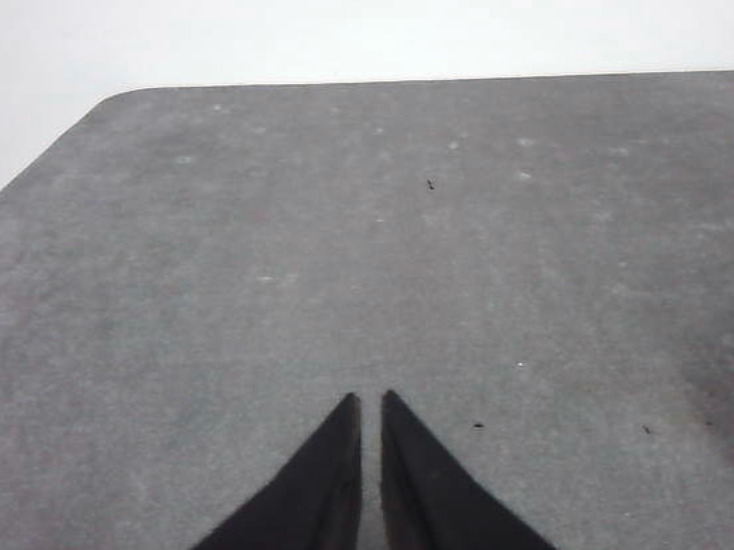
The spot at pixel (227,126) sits 60.3 centimetres from the camera.
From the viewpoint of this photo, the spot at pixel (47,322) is 34.8 centimetres away.
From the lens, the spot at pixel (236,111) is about 63.7 centimetres away.
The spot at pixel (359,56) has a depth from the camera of 69.2 centimetres.
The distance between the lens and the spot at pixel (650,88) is 66.0 centimetres.
